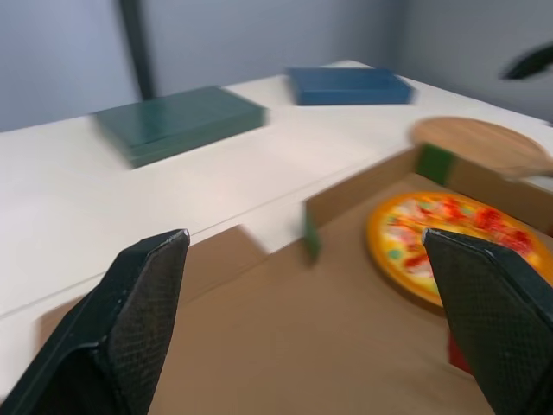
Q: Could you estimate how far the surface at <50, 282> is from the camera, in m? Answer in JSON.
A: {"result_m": 0.294}
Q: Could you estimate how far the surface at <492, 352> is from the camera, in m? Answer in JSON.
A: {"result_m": 0.071}
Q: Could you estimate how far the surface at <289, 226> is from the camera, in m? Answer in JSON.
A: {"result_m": 0.354}
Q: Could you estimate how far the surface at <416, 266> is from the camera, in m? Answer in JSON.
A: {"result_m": 0.297}
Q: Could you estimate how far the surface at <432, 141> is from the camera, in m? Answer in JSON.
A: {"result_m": 0.519}
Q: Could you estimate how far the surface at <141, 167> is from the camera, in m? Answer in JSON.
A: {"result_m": 0.449}
